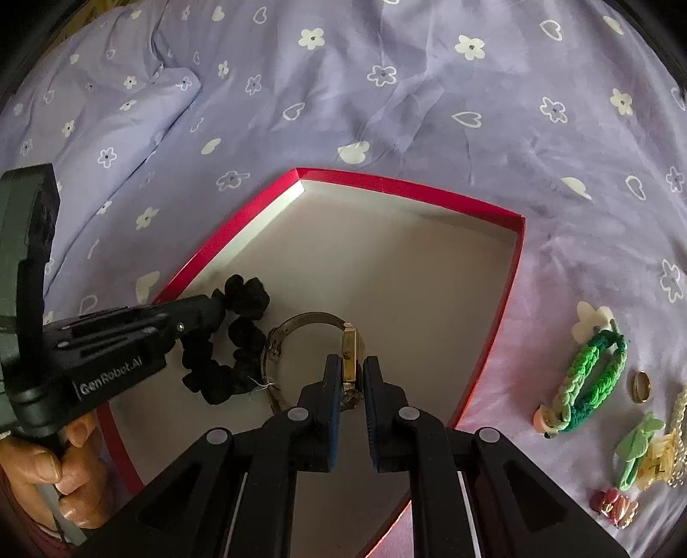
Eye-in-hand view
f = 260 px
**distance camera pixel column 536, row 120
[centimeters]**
Somewhere near 21.1 cm.

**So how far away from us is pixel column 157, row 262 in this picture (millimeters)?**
Its depth is about 217 mm.

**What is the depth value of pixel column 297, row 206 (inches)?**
Maybe 9.1 in.

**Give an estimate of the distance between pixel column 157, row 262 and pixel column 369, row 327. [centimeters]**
Straight line: 22.4 cm.

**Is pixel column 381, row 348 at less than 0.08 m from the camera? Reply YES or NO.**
NO.

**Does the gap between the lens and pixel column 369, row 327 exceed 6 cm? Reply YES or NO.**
YES.

